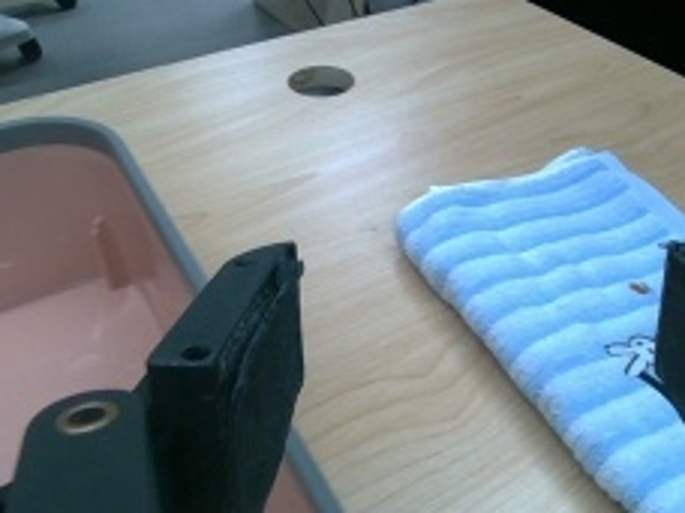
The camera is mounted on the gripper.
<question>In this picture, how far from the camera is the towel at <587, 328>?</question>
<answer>About 27 cm.</answer>
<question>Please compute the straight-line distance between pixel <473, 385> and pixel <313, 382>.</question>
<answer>About 7 cm.</answer>
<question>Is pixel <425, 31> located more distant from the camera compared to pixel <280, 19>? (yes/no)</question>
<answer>No.</answer>
